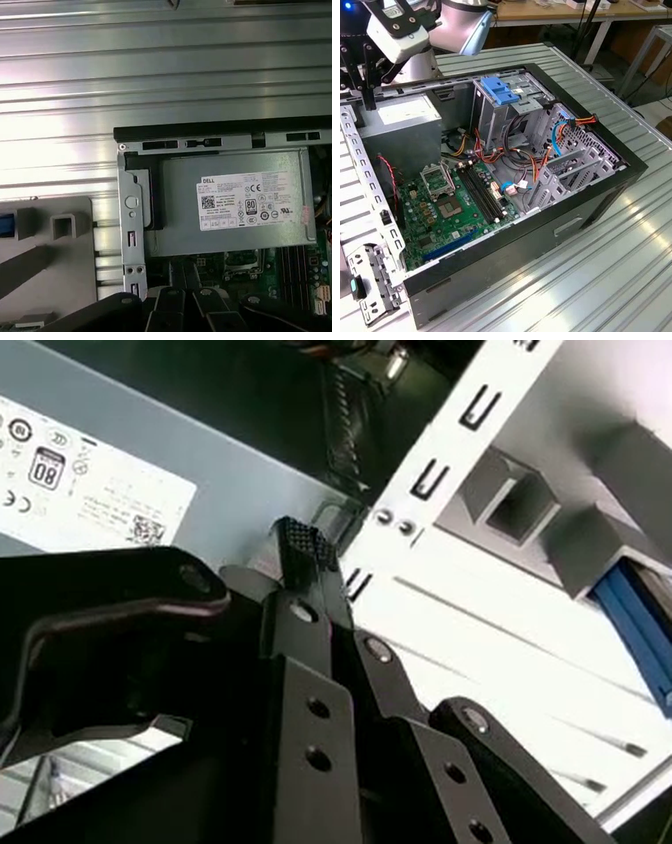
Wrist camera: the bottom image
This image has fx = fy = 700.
### From the camera's point of view, is the point at (149, 454) or the point at (552, 827) farther away?
the point at (149, 454)

### For the point at (566, 733) and the grey metal power supply box at (133, 365), which is farther from the camera?
the point at (566, 733)

### Which of the two, the point at (665, 589) or the point at (469, 712), is further from the camera?
the point at (665, 589)

### Quick one: depth of the point at (269, 779)? [cm]
7.6 centimetres

### The point at (6, 436) — depth? [cm]
19.2 centimetres

### How far are the point at (566, 733) and the grey metal power supply box at (133, 365) from each other? [cm]
38.7 centimetres

